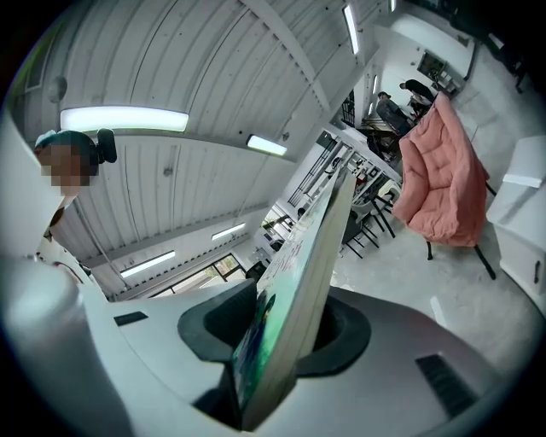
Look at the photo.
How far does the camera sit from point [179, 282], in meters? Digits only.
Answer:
3.312
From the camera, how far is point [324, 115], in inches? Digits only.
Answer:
124.0
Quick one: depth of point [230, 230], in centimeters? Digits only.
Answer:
351.0
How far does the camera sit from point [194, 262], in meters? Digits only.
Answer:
3.746
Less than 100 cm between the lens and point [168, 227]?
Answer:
no
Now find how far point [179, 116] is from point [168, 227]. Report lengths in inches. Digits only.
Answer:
84.5
